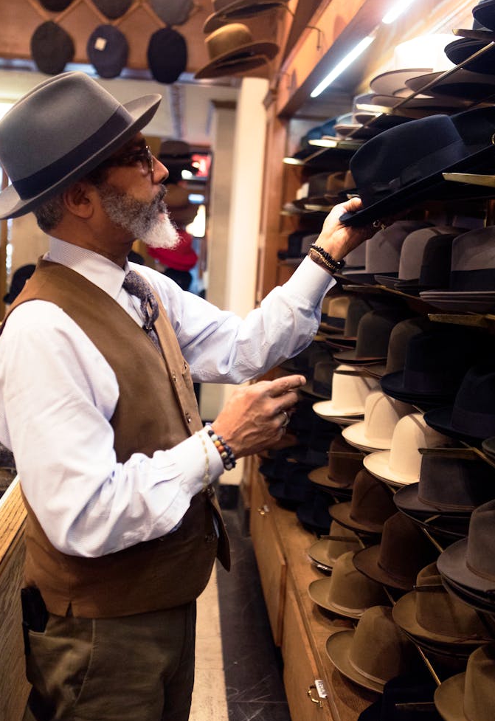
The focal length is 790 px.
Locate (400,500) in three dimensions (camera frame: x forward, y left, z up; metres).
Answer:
(2.05, -0.40, -0.36)

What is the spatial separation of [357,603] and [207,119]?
25.7ft

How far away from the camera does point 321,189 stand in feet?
12.6

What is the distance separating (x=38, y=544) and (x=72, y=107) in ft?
3.14

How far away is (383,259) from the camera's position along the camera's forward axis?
2.54 m

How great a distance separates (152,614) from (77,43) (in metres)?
3.95

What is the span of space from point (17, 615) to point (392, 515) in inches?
46.9

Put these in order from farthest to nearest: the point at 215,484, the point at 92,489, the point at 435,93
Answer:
the point at 215,484, the point at 435,93, the point at 92,489

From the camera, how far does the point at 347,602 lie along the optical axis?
2791 millimetres

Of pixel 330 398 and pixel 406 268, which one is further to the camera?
pixel 330 398

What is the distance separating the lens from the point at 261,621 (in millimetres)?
4033

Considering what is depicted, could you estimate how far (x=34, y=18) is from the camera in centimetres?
476

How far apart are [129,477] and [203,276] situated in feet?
28.2

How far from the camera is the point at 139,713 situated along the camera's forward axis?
1802 millimetres

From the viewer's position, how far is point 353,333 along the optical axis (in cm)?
307

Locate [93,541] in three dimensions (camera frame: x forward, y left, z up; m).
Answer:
(1.52, 0.29, -0.34)

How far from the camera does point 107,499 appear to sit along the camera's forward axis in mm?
1498

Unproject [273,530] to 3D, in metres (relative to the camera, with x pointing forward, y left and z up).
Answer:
(3.92, -0.13, -0.84)

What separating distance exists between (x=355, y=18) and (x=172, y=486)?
1767 millimetres

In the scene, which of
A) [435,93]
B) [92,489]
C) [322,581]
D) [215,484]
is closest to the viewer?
[92,489]

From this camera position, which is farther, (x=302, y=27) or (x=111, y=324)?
(x=302, y=27)

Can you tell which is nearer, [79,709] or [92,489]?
[92,489]

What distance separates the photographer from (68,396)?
1.50 m
